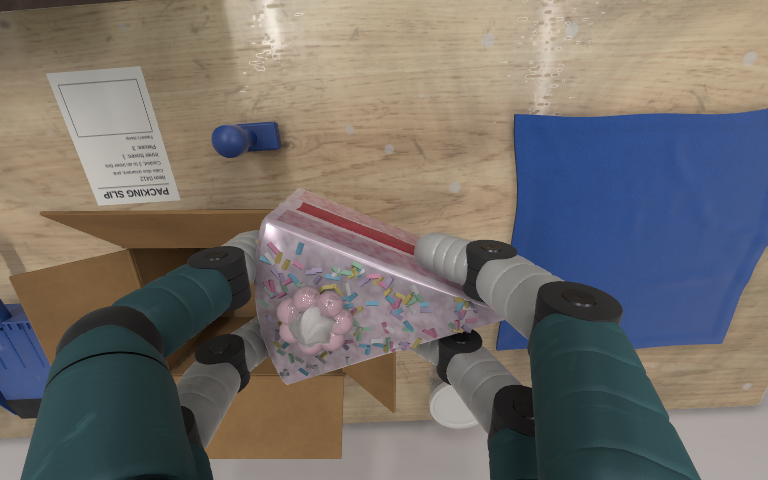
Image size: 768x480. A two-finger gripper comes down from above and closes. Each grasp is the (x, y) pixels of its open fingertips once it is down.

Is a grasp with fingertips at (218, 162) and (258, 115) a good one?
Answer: Yes

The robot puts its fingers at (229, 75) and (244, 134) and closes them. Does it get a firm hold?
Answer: No

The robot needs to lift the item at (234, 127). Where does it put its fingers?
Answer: [[230, 112], [247, 165]]

